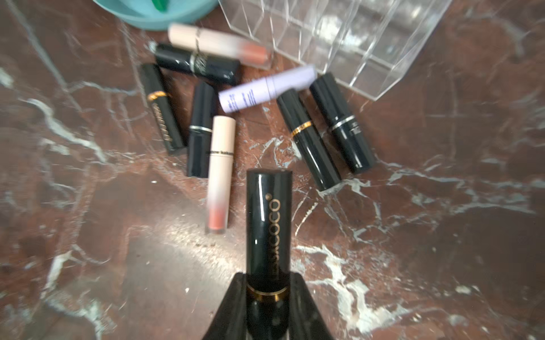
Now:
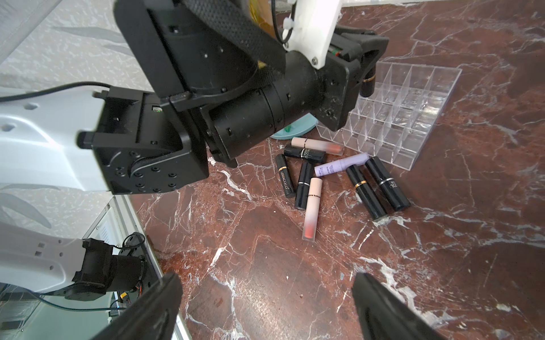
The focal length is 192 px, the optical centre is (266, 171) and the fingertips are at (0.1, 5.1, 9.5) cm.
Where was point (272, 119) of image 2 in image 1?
out of view
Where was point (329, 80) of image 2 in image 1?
out of view
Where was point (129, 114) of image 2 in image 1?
out of view
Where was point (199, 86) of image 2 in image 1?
out of view
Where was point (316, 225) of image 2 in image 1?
[229, 203]
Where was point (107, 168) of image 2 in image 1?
out of view
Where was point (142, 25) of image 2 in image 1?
out of view
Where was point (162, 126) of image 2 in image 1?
out of view
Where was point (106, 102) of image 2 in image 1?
out of view
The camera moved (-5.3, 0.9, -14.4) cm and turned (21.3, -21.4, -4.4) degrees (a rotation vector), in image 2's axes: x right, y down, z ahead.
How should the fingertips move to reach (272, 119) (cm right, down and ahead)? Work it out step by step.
In image 1: out of view, so can't triangulate
Depth ≈ 16.5 cm
Right of the camera ≈ 0.6 cm
Down from the camera ≈ -4.2 cm
From the fingertips = (right, down, depth) - fingertips = (0.6, -4.2, 16.5) - (0.1, 5.1, 9.5) = (0.5, -9.3, 7.0) cm
Is that point where the fingertips would close? no
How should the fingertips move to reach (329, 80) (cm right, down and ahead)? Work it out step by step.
In image 1: out of view, so can't triangulate
Depth ≈ 16.6 cm
Right of the camera ≈ 5.5 cm
Down from the camera ≈ -7.4 cm
From the fingertips = (right, down, depth) - fingertips = (5.5, -7.4, 16.6) - (0.1, 5.1, 9.5) = (5.4, -12.5, 7.1) cm
Is that point where the fingertips would close? no
